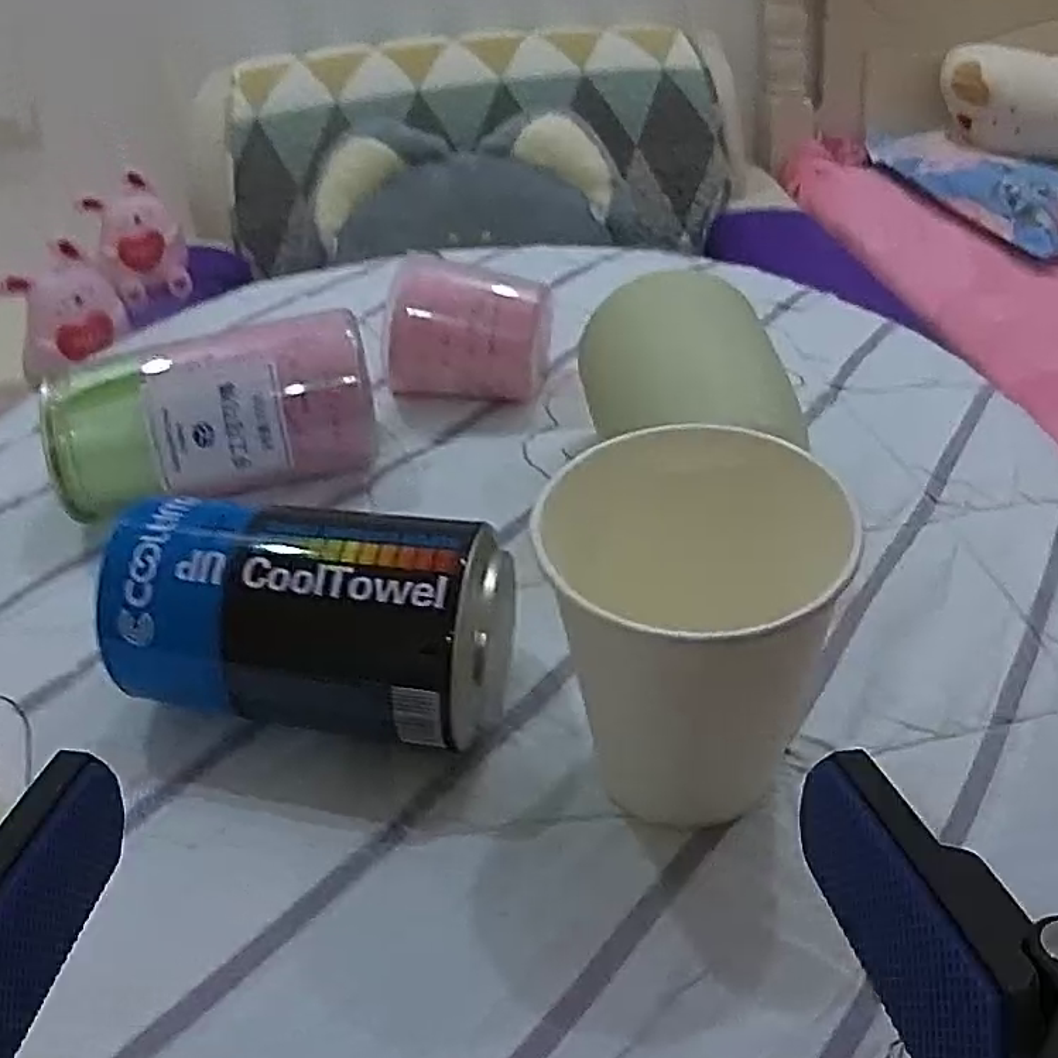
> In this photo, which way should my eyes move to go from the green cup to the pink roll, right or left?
Left.
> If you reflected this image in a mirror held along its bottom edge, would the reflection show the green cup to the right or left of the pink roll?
Right.
